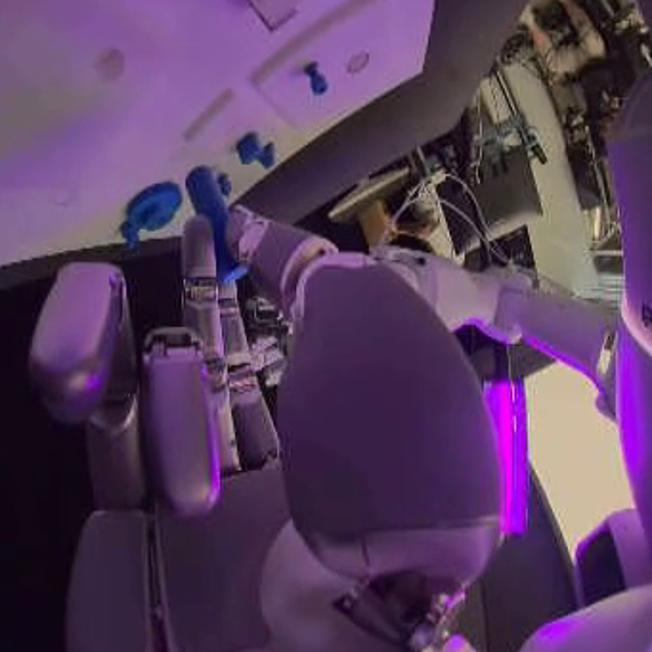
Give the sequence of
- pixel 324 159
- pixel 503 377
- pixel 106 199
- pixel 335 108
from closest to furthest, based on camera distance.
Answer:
pixel 106 199 → pixel 335 108 → pixel 324 159 → pixel 503 377

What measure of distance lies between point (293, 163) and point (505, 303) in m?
0.426

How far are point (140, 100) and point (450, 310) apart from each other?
0.423 metres

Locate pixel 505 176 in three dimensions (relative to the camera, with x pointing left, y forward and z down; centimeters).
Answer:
(-106.5, 122.0, -66.5)

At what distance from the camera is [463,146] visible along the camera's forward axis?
62.5 centimetres

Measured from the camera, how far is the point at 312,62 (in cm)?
16.1

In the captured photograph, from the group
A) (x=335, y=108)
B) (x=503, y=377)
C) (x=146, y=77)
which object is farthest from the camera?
(x=503, y=377)

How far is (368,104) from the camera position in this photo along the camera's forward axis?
0.284 m

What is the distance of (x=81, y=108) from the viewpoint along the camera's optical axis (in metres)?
0.078

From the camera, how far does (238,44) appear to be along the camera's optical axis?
11.6cm

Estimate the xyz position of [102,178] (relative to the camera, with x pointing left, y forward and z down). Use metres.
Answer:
(0.172, 0.138, -0.094)

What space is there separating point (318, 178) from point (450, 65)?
0.955 feet

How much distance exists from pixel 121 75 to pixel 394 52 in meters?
0.235

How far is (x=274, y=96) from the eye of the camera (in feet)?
0.593

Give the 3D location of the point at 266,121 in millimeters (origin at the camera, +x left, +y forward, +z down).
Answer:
(52, 210, -156)

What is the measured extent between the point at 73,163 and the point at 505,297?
0.605 metres

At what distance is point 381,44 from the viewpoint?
0.578 feet

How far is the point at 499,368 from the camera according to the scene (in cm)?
70.2

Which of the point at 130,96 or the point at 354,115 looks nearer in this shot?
the point at 130,96

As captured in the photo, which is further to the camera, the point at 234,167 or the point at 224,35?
the point at 234,167

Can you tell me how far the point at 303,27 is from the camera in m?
0.127

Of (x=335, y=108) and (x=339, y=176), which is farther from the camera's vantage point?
(x=339, y=176)

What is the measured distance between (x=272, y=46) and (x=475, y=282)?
0.414 metres
